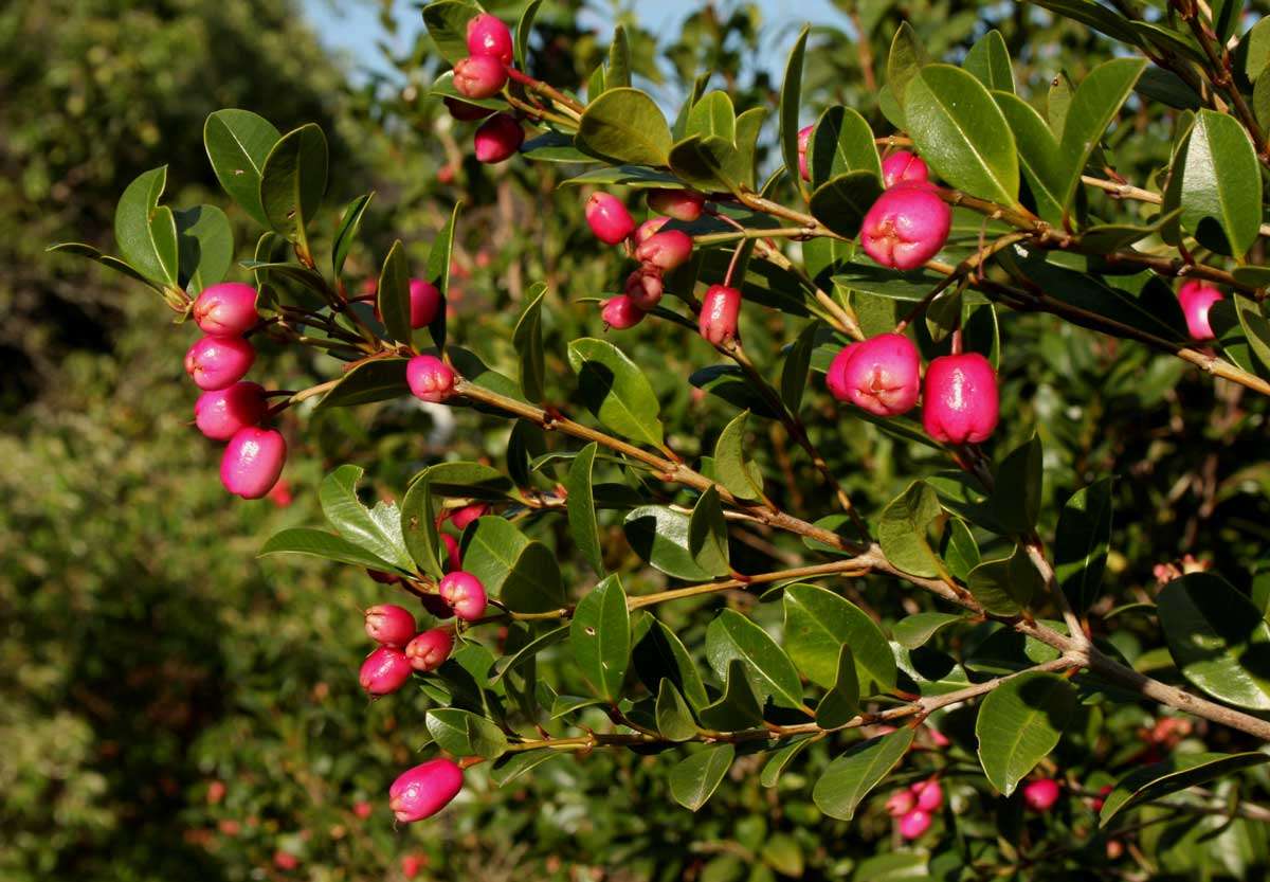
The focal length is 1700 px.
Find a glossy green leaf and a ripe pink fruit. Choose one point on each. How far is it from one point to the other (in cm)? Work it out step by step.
Glossy green leaf: pixel (961, 133), depth ≈ 37.4 cm
Ripe pink fruit: pixel (960, 399), depth ≈ 38.1 cm
Gap in the image plane ≈ 5.8 cm
Depth gap = 38.1 - 37.4 = 0.7 cm
Straight-line distance = sqrt(gap in the image plane^2 + depth gap^2) = sqrt(5.8^2 + 0.7^2) = 5.8 cm
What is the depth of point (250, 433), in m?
0.418
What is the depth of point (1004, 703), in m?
0.404
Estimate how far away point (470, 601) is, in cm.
40.5
